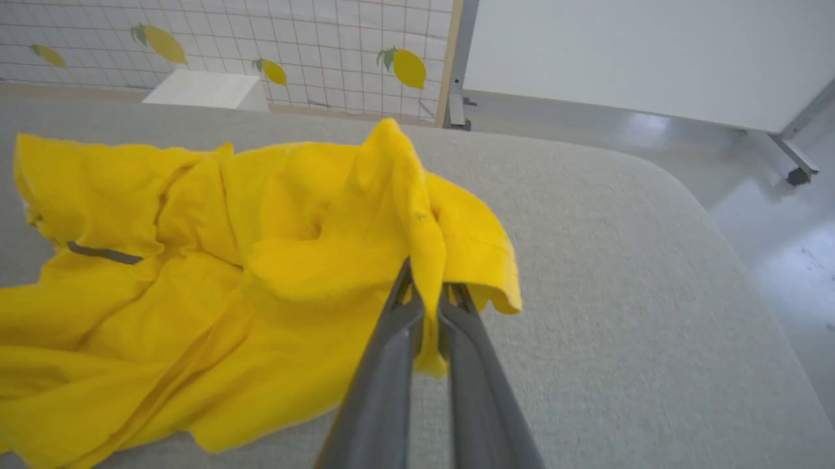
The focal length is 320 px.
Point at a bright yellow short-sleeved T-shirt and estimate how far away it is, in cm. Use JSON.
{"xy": [196, 281], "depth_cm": 20.2}
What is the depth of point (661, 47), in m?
0.82
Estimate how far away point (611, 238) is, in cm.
28.6
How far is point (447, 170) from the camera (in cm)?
30.9
